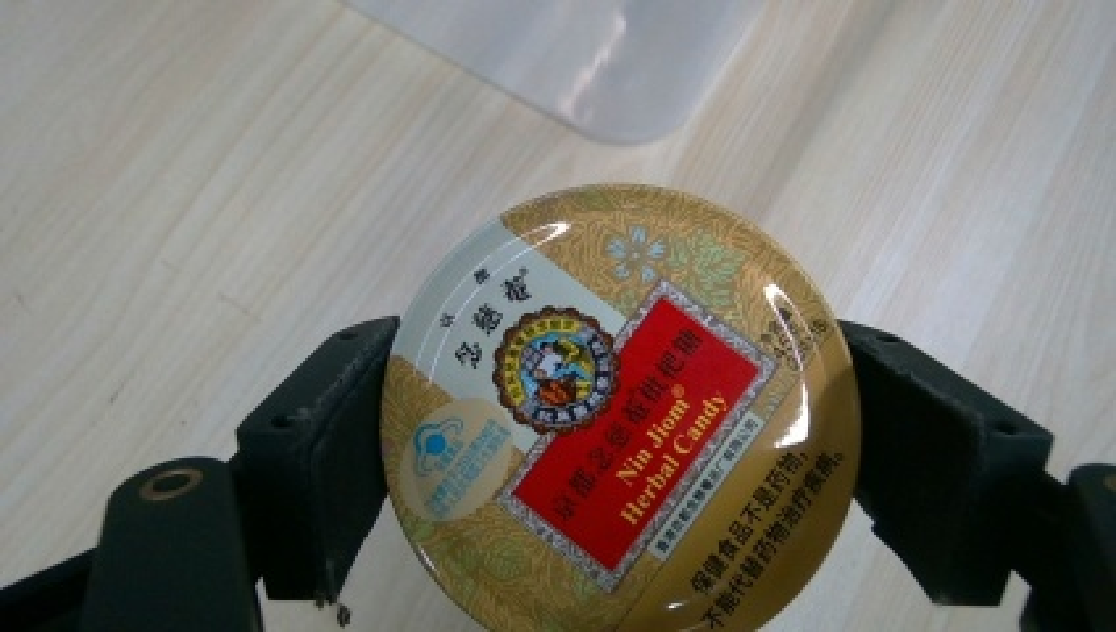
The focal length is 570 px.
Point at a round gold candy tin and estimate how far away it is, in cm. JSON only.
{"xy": [622, 430], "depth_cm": 7.9}
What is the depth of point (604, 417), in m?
0.079
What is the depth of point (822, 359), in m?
0.079
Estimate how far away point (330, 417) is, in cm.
7.0
